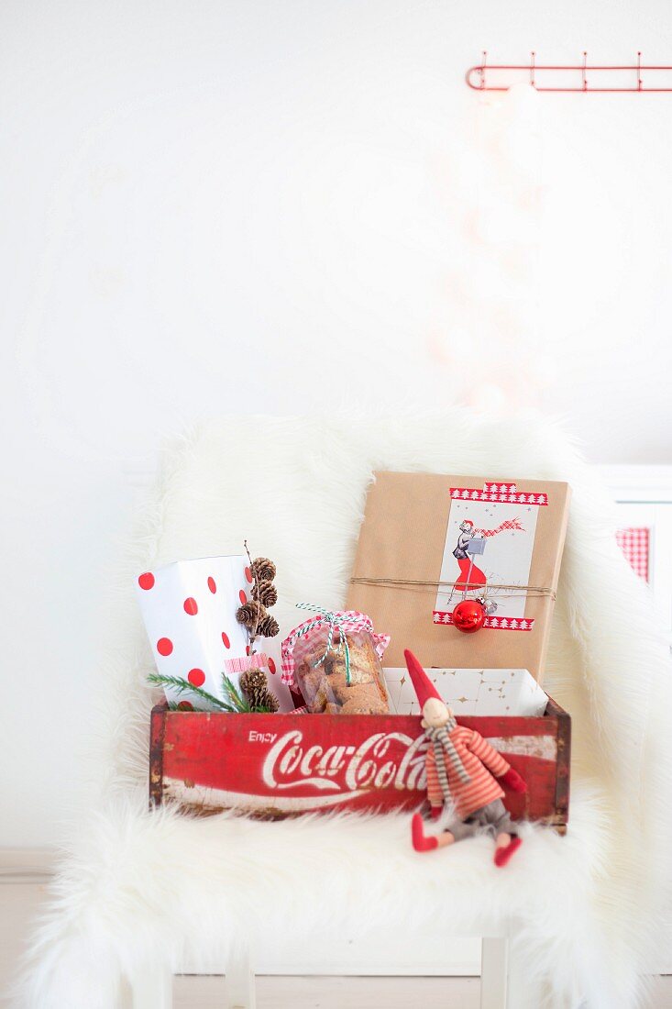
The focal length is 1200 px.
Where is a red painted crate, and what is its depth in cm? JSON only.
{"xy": [340, 763], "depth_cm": 128.8}
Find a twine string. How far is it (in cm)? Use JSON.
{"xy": [463, 585], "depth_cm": 156.1}
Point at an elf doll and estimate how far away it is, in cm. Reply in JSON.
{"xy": [462, 778], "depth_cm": 123.9}
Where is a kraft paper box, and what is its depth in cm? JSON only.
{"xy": [459, 563], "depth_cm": 158.0}
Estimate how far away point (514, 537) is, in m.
1.563
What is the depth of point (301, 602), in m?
1.601
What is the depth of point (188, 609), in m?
1.353
